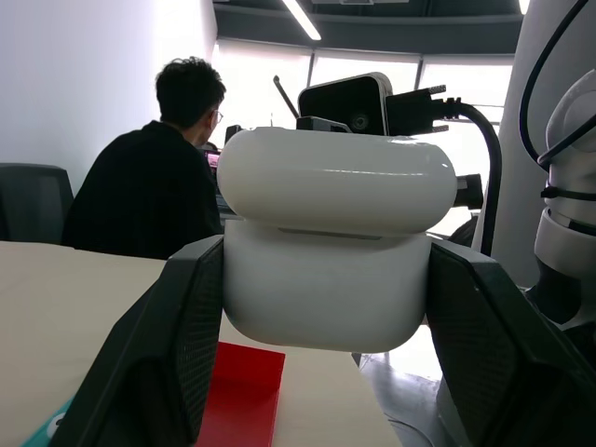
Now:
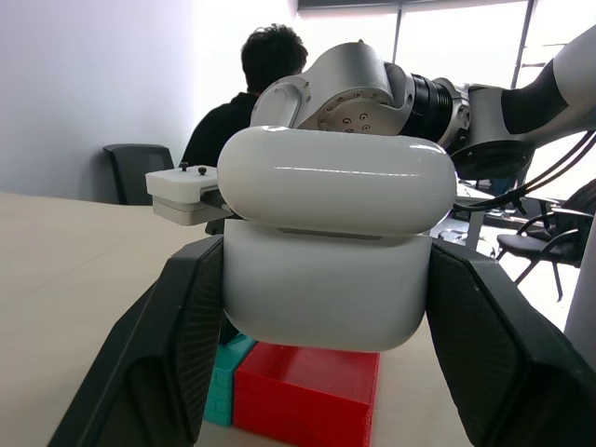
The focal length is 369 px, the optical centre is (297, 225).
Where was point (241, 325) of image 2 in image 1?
on the gripper
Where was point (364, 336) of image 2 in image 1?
on the gripper
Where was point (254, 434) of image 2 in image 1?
out of view
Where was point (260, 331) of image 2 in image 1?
on the gripper
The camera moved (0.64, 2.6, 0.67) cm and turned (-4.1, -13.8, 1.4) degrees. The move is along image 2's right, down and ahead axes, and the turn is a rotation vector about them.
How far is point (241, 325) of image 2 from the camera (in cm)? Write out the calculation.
Match in image 1: it moves with the camera, so can't triangulate
Depth ≈ 9.1 cm
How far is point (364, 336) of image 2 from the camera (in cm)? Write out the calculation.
Match in image 1: it moves with the camera, so can't triangulate
Depth ≈ 8.7 cm
